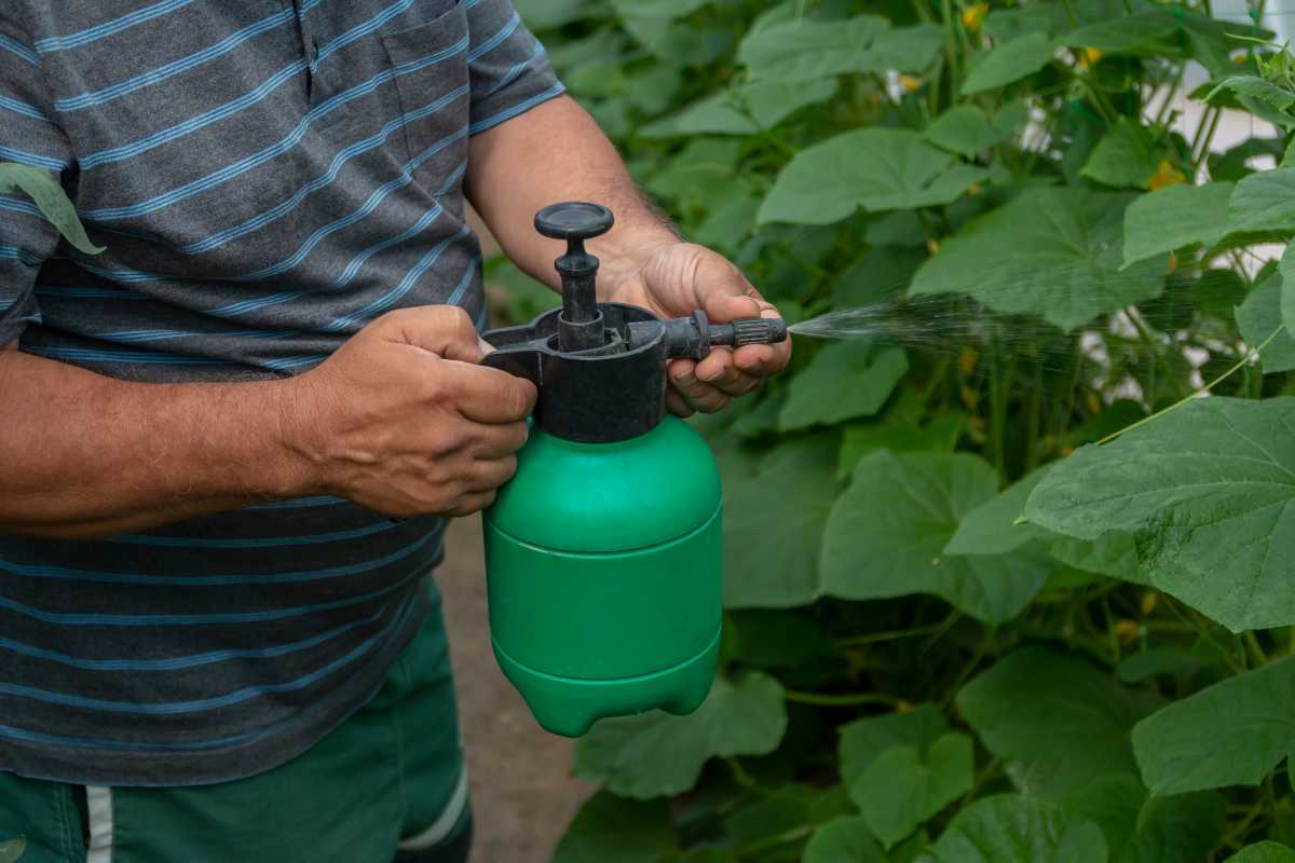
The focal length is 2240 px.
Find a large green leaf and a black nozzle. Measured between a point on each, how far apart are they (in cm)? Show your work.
Large green leaf: at (1045, 259), depth ~ 167.6 cm
Black nozzle: at (708, 334), depth ~ 127.2 cm
Offset across the image ~ 27.4 cm
Depth offset = 167.6 - 127.2 = 40.4 cm
Straight-line distance = sqrt(offset across the image**2 + depth offset**2) = sqrt(27.4**2 + 40.4**2) = 48.8 cm
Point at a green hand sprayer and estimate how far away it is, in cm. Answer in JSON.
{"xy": [608, 506], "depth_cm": 122.6}
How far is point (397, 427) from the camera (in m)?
1.214
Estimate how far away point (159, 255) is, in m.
1.281
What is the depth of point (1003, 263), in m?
1.683
